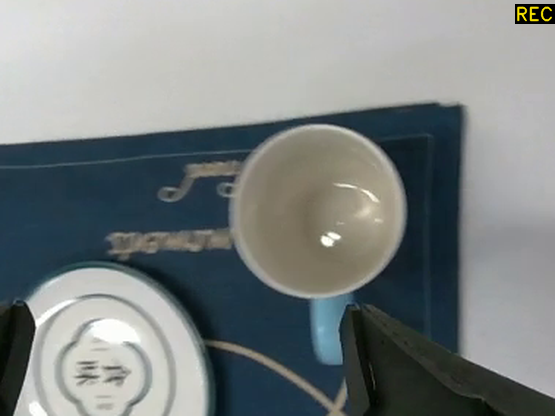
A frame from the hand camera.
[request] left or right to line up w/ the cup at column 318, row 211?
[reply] Right, I think.
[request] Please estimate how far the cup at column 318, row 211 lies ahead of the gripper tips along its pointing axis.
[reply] Roughly 17.0 cm.
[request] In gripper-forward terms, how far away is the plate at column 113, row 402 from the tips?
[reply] That'd be 10.2 cm.
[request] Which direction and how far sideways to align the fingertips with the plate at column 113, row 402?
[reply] Around 6.3 cm left.
